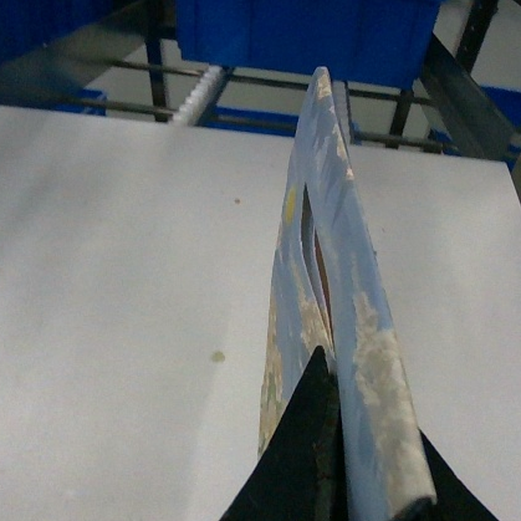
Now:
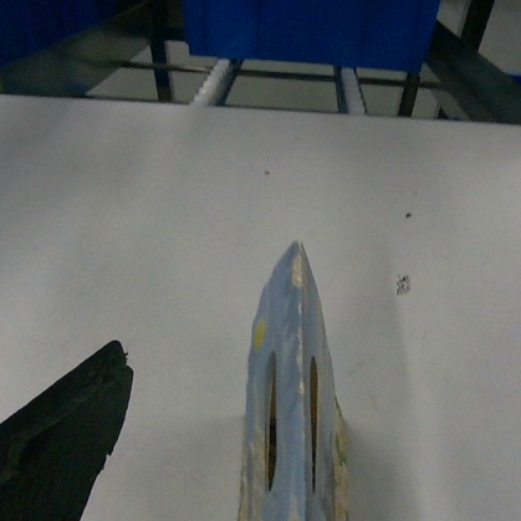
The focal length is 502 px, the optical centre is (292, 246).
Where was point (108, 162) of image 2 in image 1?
[80, 181]
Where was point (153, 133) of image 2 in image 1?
[128, 152]
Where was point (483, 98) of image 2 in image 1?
[470, 121]
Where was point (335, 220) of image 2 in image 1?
hidden
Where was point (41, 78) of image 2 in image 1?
[26, 82]
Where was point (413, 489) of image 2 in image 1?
out of view
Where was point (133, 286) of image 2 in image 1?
[91, 316]
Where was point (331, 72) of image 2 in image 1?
hidden
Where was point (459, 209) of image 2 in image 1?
[424, 248]
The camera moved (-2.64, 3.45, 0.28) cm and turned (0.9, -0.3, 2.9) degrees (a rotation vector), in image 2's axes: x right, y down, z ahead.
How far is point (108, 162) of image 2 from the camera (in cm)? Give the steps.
Match in image 1: (80, 181)
Lens distortion: small
Without the rotation = (80, 181) rotated by (-0.9, 0.3, -2.9) degrees = (81, 200)
Parallax in y = 200 - 162 = 38 px
Pixels from centre = 200 - 246 = -46 px
Depth = (focal length * move down - pixels from centre * move ahead) / parallax = (502 * 3.45 - (-46) * 0.28) / 38 = (1731.9 - (-12.88)) / 38 = 1744.78 / 38 = 45.9 cm
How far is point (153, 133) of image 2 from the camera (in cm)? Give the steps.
Match in image 1: (128, 152)
Lens distortion: small
Without the rotation = (128, 152) rotated by (-0.9, 0.3, -2.9) degrees = (127, 169)
Parallax in y = 169 - 133 = 36 px
Pixels from centre = 169 - 246 = -77 px
Depth = (focal length * move down - pixels from centre * move ahead) / parallax = (502 * 3.45 - (-77) * 0.28) / 36 = (1731.9 - (-21.56)) / 36 = 1753.46 / 36 = 48.7 cm
